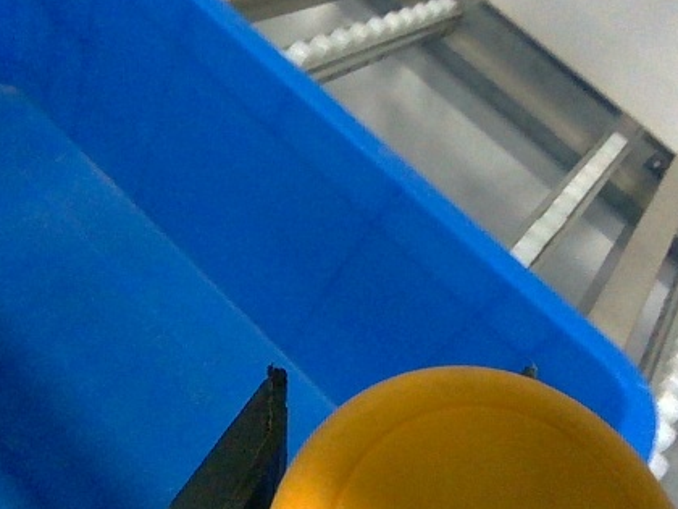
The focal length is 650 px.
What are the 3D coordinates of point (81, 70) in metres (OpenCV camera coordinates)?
(-0.153, -0.109, 0.381)

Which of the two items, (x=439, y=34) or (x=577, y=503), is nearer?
(x=577, y=503)

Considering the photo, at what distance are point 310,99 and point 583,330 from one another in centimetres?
15.7

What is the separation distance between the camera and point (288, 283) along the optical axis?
35.9 centimetres

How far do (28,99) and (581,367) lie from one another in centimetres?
37.8

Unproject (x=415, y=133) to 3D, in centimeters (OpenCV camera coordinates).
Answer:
(11.6, -18.3, 98.3)

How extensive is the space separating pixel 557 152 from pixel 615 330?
0.382 metres

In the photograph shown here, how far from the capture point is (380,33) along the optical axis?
75.6 centimetres

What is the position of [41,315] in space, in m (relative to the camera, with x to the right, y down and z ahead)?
(-0.162, 0.034, 0.350)

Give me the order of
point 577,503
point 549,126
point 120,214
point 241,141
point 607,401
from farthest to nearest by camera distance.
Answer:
point 549,126, point 120,214, point 241,141, point 607,401, point 577,503

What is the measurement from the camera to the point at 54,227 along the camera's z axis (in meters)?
0.383

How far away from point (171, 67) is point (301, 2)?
1.432 feet

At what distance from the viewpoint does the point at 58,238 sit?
0.380 meters

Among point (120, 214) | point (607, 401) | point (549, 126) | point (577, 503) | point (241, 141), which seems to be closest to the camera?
point (577, 503)

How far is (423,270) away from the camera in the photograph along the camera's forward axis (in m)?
0.299

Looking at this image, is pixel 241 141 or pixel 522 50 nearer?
pixel 241 141

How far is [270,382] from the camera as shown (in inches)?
3.58

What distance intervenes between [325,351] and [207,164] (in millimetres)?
123

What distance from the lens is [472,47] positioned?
2.939 ft

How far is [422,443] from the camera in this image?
2.51 inches

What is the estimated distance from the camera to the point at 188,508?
0.067 meters

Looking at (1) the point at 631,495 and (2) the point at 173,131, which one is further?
(2) the point at 173,131

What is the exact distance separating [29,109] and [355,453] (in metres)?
0.432
